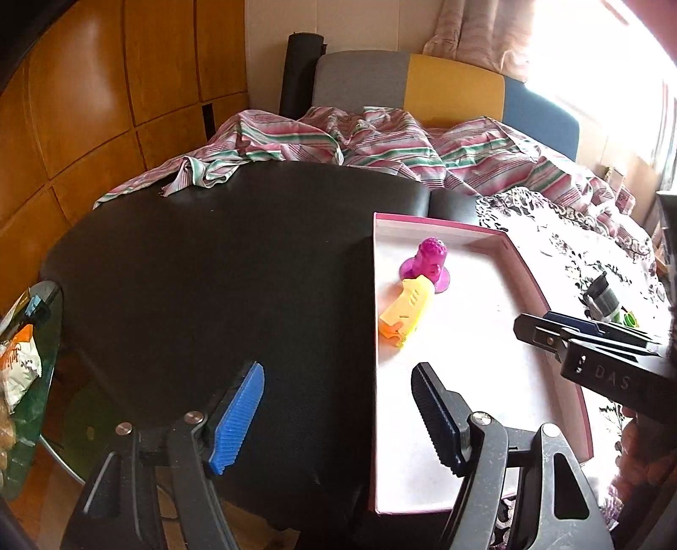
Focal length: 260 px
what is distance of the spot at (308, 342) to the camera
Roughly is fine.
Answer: 0.22 m
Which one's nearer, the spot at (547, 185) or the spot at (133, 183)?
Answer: The spot at (547, 185)
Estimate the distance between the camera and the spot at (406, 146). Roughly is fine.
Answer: 0.59 m
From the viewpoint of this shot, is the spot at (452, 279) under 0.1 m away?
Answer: No
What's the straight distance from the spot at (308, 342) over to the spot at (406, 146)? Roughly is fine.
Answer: 0.60 m
